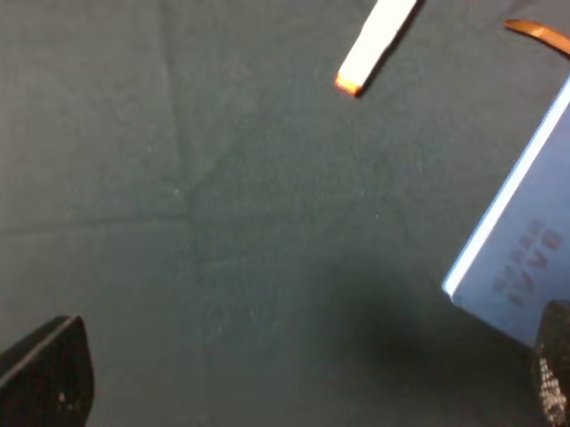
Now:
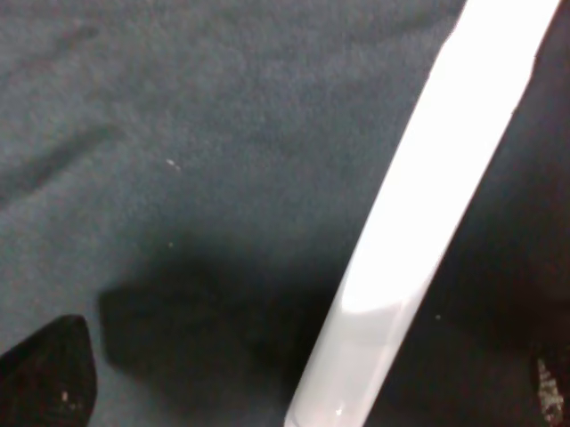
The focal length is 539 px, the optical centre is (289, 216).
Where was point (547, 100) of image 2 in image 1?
out of view
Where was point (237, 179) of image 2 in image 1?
out of view
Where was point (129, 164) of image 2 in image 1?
out of view
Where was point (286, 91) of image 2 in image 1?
out of view
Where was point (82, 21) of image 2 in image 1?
out of view
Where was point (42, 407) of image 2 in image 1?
on the gripper
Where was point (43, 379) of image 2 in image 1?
on the gripper
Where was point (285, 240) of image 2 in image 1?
out of view
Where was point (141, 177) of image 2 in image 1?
out of view
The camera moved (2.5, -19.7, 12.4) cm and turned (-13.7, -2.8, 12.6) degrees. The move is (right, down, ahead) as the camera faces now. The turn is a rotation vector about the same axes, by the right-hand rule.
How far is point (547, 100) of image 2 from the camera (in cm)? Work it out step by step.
Match in image 1: out of view, so can't triangulate
Depth by eye ≈ 9.5 cm
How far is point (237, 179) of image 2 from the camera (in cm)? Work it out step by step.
Match in image 1: out of view, so can't triangulate
Depth by eye ≈ 10.3 cm
